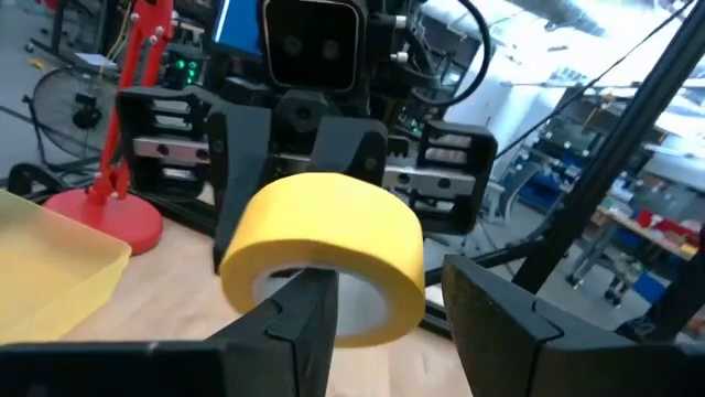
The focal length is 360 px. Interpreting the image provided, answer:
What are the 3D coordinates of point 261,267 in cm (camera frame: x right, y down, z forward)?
(-2.5, 1.8, 9.6)

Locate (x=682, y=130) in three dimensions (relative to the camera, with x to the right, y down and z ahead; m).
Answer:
(3.807, -0.833, 4.109)

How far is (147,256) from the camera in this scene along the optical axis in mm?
506

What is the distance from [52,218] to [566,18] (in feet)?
18.23

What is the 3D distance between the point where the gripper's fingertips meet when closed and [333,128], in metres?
0.07

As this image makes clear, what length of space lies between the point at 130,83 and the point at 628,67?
5.42 m

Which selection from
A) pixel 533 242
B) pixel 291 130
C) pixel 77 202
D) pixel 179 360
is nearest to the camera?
pixel 179 360

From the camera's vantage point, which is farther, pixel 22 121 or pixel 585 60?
pixel 585 60

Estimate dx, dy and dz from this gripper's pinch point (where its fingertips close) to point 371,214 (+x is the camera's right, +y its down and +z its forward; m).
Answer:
(-0.006, -0.016, -0.015)

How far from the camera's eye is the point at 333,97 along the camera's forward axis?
19.1cm

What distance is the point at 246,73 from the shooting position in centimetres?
97.5

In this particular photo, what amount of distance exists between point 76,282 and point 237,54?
26.79 inches

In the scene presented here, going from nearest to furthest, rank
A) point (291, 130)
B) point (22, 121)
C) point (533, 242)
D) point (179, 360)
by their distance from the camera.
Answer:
point (179, 360) → point (291, 130) → point (533, 242) → point (22, 121)

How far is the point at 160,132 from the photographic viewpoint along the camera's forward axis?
0.607ft

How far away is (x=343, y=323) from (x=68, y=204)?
535 millimetres

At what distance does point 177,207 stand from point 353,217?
61.5 centimetres

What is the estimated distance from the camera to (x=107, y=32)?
12.929 ft

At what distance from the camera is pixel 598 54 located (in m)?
4.50

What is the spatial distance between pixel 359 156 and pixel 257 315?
0.10m

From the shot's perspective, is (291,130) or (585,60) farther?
(585,60)

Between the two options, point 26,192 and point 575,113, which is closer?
point 26,192

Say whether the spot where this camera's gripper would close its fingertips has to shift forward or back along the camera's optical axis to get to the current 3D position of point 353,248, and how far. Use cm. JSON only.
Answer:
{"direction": "back", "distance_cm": 2.2}

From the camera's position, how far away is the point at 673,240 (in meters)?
3.45

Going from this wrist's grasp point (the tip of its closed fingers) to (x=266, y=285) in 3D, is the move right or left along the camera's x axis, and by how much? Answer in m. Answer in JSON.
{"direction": "left", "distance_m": 0.036}

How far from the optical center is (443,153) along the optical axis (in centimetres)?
18.0

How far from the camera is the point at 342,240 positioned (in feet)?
0.29

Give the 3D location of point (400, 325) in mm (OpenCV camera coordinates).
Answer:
(14, 38, 109)
